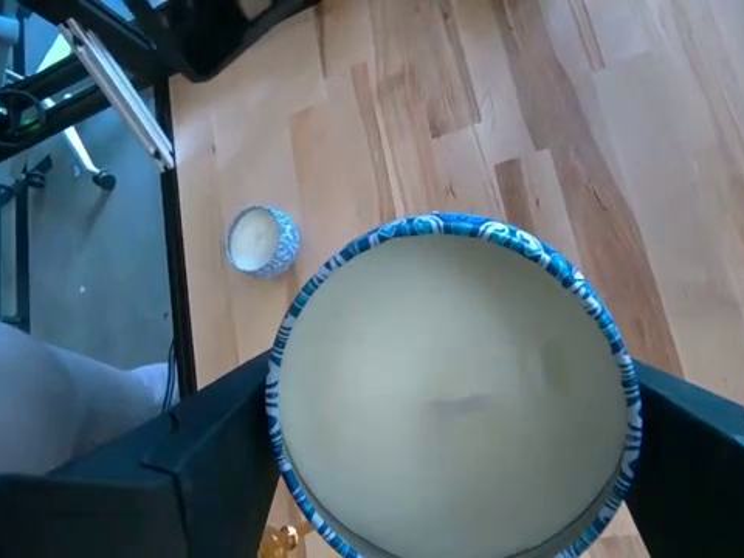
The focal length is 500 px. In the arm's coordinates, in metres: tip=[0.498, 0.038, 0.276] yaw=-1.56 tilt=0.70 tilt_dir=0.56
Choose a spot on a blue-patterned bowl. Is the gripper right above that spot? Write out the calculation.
Blue-patterned bowl: pixel (454, 385)
Spot straight below the gripper: (450, 365)
Error right in the image ~ 0.007 m
Error up in the image ~ -0.004 m
Image right, in the arm's axes = (cos(yaw), sin(yaw)) = (cos(-1.56), sin(-1.56)) = (0.011, -1.000)
Image up, in the arm's axes = (-sin(yaw), cos(yaw)) = (1.000, 0.011)
Move = error right * image right + error up * image up = 0.007 * (0.011, -1.000) + (-0.004) * (1.000, 0.011) = (-0.004, -0.007) m
New position = tip + move = (0.498, 0.038) + (-0.004, -0.007) = (0.494, 0.031) m
Distance to move = sqrt((-0.004)**2 + (-0.007)**2) = 0.008 m
Lined up (within 0.02 m)? 0.008 < 0.02, so yes
